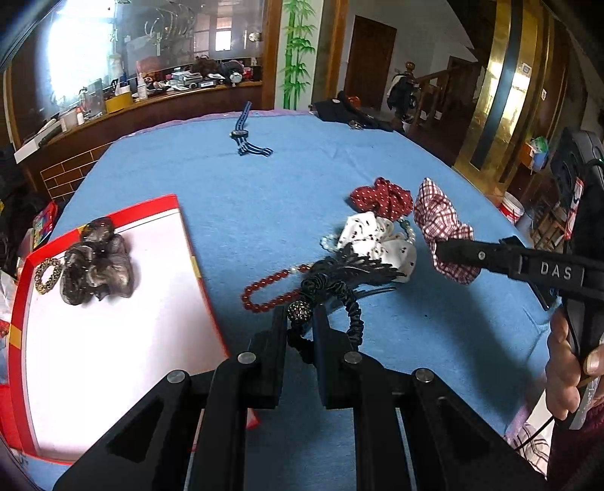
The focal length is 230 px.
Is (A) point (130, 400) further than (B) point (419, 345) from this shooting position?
No

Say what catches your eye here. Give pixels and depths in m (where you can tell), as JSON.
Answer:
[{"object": "red bead bracelet", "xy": [264, 292]}, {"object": "table", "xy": [433, 340], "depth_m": 0.186}, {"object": "black feather clip", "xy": [362, 264], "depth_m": 0.198}, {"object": "blue-strapped watch", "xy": [243, 135], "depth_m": 0.457}, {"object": "white spotted scrunchie", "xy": [378, 237], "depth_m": 0.228}, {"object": "rhinestone ball", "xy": [299, 312], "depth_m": 0.124}]

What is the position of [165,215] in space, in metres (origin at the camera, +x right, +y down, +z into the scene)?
(-0.172, -0.047, 0.257)

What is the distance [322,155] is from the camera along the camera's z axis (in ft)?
1.40

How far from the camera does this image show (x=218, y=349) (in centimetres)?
16.4

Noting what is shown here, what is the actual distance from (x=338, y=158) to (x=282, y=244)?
26.5 centimetres

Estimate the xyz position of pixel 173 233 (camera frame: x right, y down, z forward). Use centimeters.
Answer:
(-14.8, -2.3, 24.1)

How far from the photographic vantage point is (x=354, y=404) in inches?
2.53

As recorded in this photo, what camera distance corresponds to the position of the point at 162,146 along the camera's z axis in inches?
16.76

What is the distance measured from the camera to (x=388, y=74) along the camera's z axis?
3.50 m

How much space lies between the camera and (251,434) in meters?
0.12

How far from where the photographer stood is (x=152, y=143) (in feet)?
1.44

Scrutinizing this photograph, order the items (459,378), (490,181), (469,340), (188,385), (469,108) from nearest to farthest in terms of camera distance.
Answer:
(188,385) < (459,378) < (469,340) < (490,181) < (469,108)

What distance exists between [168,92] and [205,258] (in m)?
0.79

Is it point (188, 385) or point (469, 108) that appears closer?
point (188, 385)

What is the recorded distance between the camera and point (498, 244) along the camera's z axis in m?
0.11

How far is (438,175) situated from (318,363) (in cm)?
53.6

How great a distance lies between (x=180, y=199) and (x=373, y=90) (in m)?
4.96
